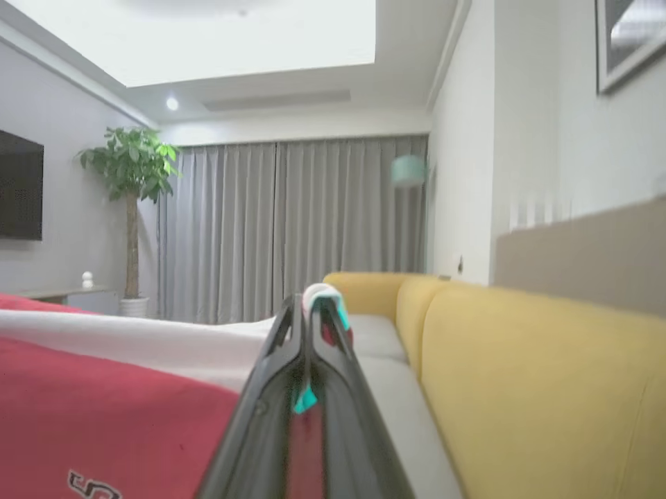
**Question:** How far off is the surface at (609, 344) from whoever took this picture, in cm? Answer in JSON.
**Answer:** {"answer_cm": 41.0}

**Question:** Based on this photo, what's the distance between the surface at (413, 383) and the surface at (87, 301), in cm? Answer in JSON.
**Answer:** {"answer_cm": 244.9}

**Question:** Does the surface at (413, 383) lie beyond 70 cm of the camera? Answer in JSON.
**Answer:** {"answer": true}

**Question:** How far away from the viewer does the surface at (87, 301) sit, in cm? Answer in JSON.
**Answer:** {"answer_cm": 238.8}

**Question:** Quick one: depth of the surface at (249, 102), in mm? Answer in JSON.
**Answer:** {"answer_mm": 3631}

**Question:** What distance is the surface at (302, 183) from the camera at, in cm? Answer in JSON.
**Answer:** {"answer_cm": 379.3}

